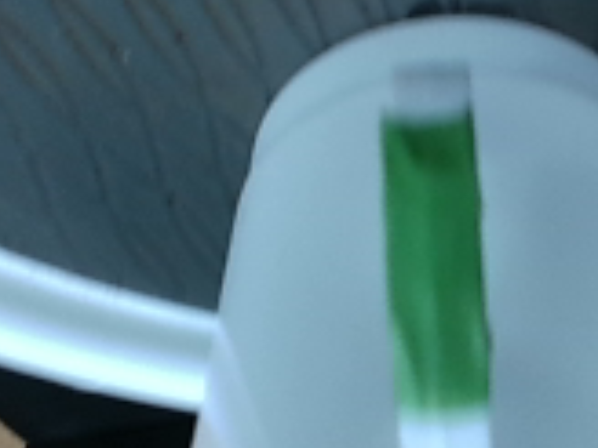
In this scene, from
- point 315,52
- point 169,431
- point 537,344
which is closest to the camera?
point 537,344

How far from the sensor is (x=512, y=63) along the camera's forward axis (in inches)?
5.83

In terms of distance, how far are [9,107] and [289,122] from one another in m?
0.044

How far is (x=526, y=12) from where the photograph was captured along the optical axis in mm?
152

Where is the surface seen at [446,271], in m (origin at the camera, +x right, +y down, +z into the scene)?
(0.012, 0.004, 0.087)

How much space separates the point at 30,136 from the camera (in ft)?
0.578

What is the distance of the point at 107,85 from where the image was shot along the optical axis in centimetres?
16.8

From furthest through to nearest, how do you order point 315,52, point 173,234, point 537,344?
1. point 173,234
2. point 315,52
3. point 537,344

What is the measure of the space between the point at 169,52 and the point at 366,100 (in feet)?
0.105

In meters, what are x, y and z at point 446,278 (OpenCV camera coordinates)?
(0.012, 0.004, 0.087)

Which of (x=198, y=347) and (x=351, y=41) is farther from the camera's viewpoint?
(x=198, y=347)

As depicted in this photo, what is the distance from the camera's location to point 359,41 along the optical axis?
0.512 ft

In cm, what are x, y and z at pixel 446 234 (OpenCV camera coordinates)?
(1.2, 0.1, 8.8)

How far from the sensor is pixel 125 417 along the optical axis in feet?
1.795

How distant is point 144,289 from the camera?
20.3cm

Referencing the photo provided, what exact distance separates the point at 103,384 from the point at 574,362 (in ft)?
0.367

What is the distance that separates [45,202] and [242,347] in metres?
0.069

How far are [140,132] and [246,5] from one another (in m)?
0.030

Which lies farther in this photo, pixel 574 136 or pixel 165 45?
pixel 165 45

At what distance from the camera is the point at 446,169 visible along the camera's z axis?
0.089m

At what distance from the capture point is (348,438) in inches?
4.33

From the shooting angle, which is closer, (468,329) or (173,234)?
(468,329)

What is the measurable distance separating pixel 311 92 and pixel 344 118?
0.011m
